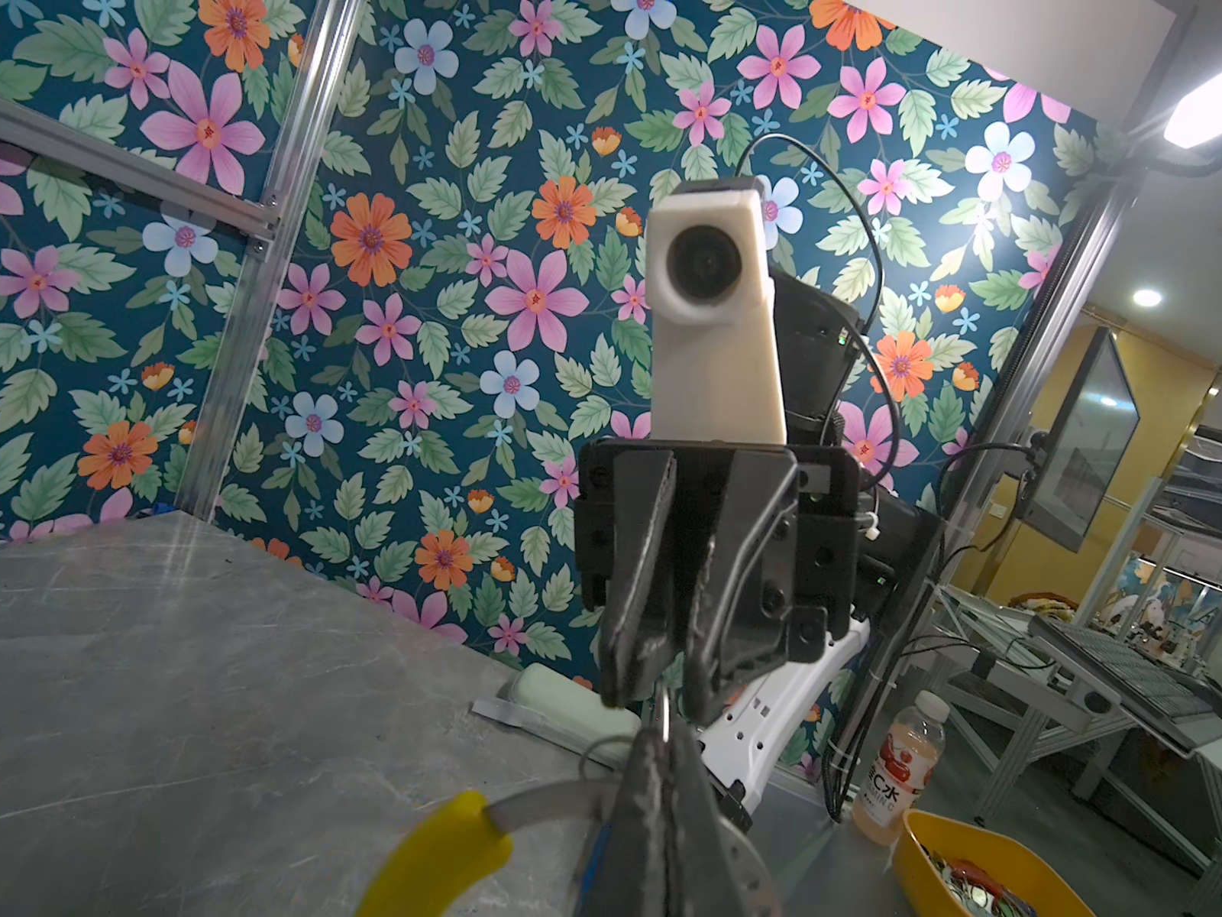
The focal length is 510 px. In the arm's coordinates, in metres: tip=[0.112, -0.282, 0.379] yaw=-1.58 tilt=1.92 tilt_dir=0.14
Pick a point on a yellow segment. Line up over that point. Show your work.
Yellow segment: pixel (441, 848)
Spot straight below the gripper: below the image
Error right in the image ≈ -0.033 m
Error up in the image ≈ 0.006 m
Image right, in the arm's axes = (cos(yaw), sin(yaw)) = (cos(-1.58), sin(-1.58)) = (-0.009, -1.000)
Image up, in the arm's axes = (-sin(yaw), cos(yaw)) = (1.000, -0.009)
Move = error right · image right + error up · image up = -0.033 · (-0.009, -1.000) + 0.006 · (1.000, -0.009) = (0.006, 0.033) m
Target = tip + move = (0.112, -0.282) + (0.006, 0.033) = (0.118, -0.249) m
Distance to move = √(0.006² + 0.033²) = 0.034 m
Lined up before the move (within 0.02 m)? 0.034 ≥ 0.02, so no
